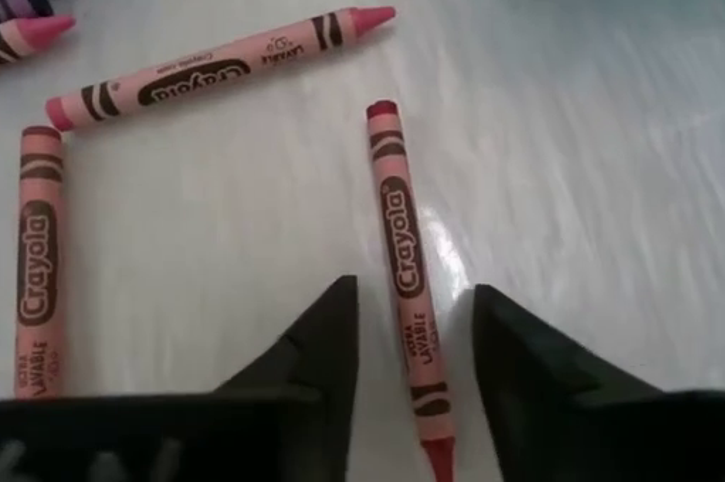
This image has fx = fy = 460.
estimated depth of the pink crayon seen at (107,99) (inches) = 4.3
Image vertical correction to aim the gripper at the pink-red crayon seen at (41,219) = up
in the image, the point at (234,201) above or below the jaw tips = above
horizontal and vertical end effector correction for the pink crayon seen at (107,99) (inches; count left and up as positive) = [2.9, 1.8]
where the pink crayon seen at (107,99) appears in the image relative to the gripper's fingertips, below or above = above
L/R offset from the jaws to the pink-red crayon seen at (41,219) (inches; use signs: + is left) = 3.4
